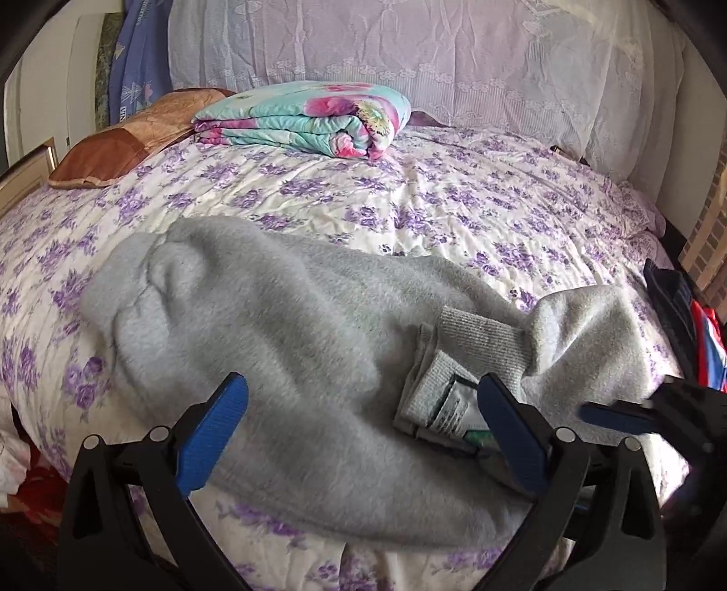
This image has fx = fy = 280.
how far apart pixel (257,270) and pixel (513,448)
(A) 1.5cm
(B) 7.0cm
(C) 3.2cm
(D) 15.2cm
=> (D) 15.2cm
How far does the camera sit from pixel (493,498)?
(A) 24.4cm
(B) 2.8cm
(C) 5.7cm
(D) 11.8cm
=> (D) 11.8cm
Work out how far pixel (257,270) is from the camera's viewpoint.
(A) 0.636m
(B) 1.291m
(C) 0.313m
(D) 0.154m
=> (D) 0.154m
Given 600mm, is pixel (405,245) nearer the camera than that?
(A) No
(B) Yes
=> (B) Yes
